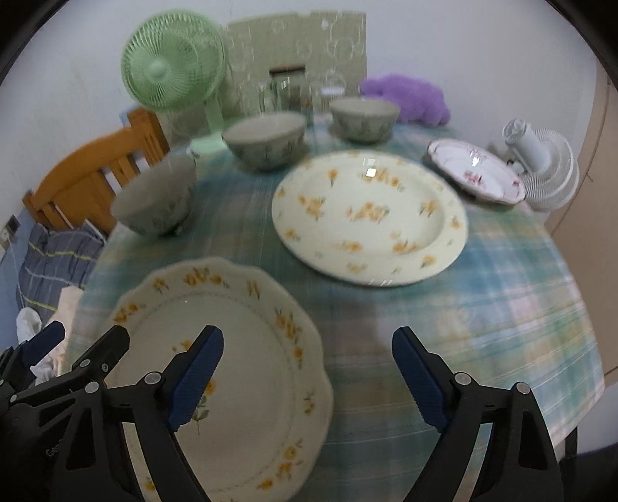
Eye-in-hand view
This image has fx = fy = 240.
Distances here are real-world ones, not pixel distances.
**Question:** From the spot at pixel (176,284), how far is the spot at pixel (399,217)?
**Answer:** 23.6cm

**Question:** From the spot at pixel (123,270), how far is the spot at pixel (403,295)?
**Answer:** 32.8cm

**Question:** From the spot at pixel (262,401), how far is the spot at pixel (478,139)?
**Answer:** 84.9cm

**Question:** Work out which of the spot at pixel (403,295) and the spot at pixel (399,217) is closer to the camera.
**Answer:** The spot at pixel (403,295)

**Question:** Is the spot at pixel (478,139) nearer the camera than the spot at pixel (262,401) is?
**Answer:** Nope

